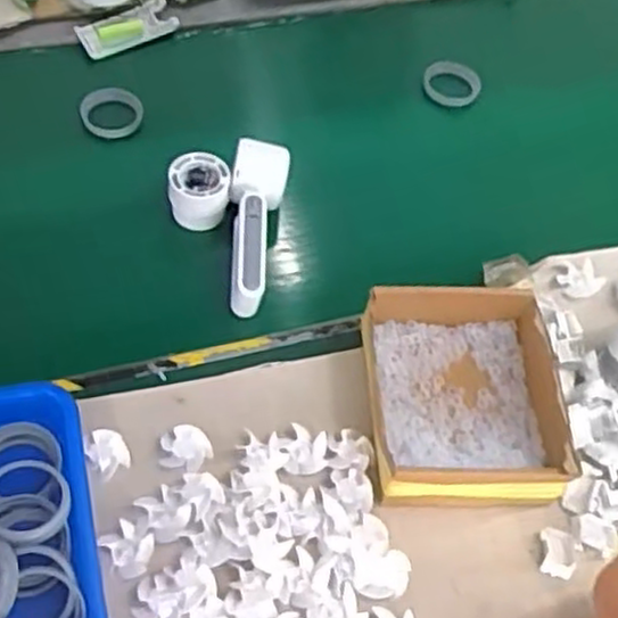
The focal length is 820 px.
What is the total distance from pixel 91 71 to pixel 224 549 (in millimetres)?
569

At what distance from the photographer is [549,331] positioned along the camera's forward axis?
2.261ft

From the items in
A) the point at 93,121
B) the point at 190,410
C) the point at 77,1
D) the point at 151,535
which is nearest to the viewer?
the point at 151,535

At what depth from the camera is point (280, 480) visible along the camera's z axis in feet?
1.98

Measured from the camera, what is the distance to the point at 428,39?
97.8 cm

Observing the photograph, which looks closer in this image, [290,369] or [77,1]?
[290,369]

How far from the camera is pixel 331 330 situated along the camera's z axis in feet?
2.31

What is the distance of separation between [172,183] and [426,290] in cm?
25.3

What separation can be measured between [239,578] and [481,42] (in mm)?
714

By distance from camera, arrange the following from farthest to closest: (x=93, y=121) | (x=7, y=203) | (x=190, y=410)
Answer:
(x=93, y=121) → (x=7, y=203) → (x=190, y=410)

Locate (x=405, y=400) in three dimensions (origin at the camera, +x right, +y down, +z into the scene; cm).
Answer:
(7.8, 7.3, 66.3)

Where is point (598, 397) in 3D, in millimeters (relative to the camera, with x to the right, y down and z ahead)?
(226, 70, 653)

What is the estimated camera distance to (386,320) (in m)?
0.69

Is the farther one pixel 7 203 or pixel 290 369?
pixel 7 203

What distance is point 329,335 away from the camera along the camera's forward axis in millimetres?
697

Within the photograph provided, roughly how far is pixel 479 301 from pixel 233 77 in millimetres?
404

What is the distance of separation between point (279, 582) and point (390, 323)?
23.7 cm

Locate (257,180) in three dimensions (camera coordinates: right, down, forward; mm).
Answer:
(-47, -117, 751)

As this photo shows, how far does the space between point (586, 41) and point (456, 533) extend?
28.23 inches

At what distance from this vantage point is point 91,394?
0.64 m

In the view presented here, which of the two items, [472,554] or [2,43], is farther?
[2,43]

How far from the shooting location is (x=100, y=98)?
0.86m

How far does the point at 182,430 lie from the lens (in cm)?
61.6
